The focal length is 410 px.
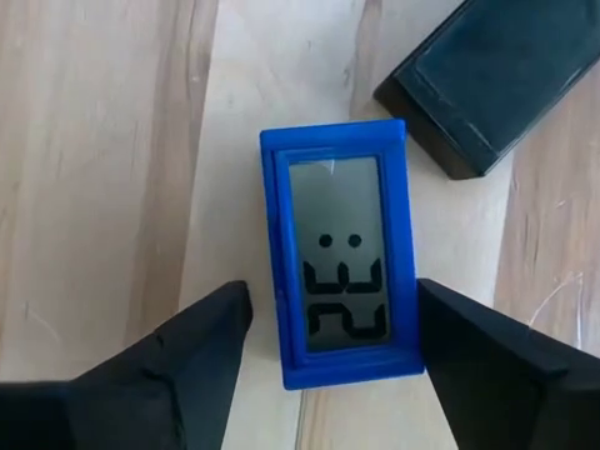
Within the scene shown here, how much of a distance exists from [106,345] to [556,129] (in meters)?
0.120

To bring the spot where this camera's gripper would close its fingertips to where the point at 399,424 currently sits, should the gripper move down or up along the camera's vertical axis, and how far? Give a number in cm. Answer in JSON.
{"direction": "down", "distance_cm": 3.0}

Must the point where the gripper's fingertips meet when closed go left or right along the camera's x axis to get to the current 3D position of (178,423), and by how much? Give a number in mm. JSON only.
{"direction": "left", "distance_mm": 28}

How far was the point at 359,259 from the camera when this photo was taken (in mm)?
83

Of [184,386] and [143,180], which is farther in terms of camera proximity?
[143,180]

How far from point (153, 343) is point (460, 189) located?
7.6cm

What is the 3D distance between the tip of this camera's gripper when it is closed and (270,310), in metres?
0.020

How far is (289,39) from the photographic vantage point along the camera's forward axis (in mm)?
94

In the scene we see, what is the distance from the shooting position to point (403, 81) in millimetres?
82

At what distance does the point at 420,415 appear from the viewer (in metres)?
0.100

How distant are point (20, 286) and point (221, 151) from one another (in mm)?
53

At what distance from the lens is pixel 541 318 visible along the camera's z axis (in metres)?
0.102

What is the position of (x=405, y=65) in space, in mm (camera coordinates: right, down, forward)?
(21, -32, 81)

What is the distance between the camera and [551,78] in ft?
0.271

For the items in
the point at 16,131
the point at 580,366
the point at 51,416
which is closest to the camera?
the point at 51,416

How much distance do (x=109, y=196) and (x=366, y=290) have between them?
6.0 cm

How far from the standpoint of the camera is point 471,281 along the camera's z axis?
3.93 inches

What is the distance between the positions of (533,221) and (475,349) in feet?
0.142

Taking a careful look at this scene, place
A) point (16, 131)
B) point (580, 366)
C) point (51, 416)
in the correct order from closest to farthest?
point (51, 416), point (580, 366), point (16, 131)

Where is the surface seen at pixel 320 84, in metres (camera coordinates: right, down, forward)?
(0.005, -0.033, 0.096)

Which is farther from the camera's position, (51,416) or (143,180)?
(143,180)

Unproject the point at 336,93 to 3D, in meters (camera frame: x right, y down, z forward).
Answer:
(0.009, -0.031, 0.096)

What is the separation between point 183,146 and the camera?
9.1 centimetres

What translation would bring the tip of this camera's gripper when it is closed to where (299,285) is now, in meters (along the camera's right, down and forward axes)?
(-0.010, -0.006, -0.028)

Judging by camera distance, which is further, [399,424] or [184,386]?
[399,424]

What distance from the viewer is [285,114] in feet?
0.313

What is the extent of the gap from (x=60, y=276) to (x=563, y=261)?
121 millimetres
